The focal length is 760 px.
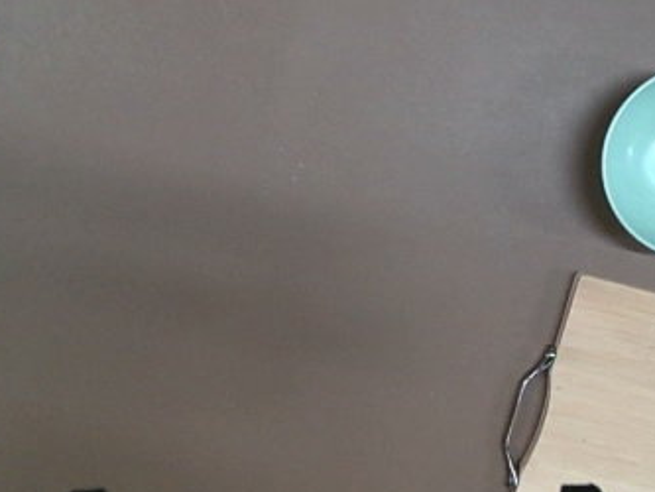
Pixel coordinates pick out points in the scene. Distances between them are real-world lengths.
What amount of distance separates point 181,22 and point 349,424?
333 millimetres

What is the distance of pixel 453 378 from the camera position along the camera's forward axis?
0.586 meters

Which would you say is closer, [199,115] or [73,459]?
[199,115]

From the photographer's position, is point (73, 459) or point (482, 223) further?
point (73, 459)

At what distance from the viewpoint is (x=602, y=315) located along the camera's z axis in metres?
0.556

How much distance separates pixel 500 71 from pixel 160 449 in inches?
15.62

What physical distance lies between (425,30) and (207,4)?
16.5 centimetres

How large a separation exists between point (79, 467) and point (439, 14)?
0.455 m

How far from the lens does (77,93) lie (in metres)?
0.595

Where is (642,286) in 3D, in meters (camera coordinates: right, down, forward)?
(0.239, 0.031, 0.561)

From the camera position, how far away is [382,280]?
583 millimetres

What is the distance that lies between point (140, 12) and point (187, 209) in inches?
6.01

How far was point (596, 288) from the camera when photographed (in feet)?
1.819

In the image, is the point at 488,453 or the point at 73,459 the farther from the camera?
the point at 73,459

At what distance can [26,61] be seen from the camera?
597mm

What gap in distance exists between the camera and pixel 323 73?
1.868 feet

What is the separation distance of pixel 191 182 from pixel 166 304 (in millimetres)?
98

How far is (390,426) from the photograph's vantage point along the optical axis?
0.597 metres

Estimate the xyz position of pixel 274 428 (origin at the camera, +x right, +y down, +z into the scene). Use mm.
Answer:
(-41, 143, 609)

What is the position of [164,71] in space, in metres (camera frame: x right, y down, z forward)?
(-0.123, -0.132, 0.584)

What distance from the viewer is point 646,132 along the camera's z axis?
53.2cm
